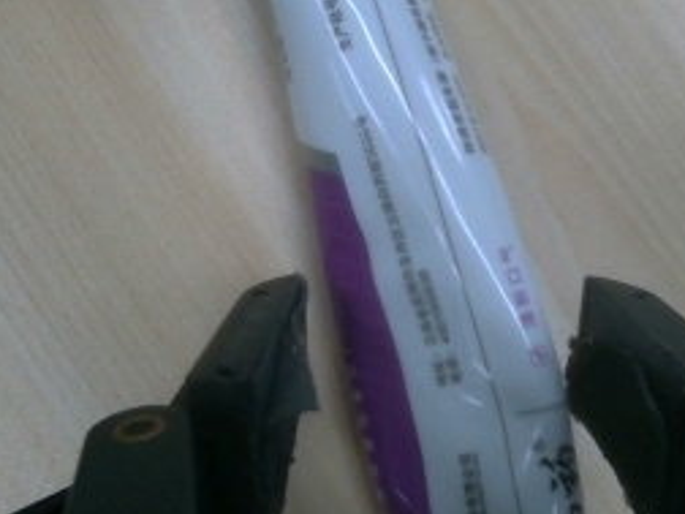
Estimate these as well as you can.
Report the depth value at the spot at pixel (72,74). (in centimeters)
It's 12.7 cm away.
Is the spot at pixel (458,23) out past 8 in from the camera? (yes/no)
No.
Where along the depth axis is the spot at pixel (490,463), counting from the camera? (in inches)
The spot at pixel (490,463) sits about 3.6 in away.
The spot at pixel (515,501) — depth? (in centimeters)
I'd estimate 9.0 cm.
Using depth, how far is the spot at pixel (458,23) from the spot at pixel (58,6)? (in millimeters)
Estimated: 85 mm.
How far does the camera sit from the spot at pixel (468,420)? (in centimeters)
About 9.4 cm.
